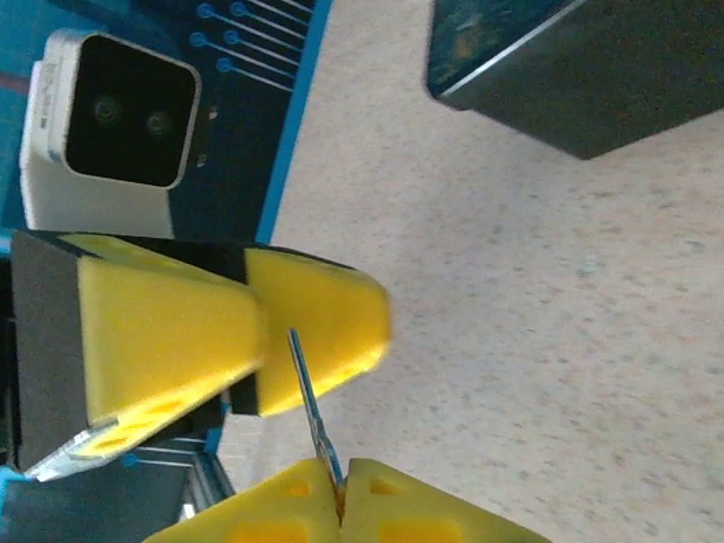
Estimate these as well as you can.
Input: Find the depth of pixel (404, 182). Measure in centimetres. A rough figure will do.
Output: 39
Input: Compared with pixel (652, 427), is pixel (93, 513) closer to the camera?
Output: No
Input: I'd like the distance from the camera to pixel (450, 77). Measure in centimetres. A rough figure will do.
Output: 20
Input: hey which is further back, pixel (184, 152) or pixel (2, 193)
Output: pixel (2, 193)
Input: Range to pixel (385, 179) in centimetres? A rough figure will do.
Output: 42
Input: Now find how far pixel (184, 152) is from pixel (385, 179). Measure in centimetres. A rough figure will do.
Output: 25
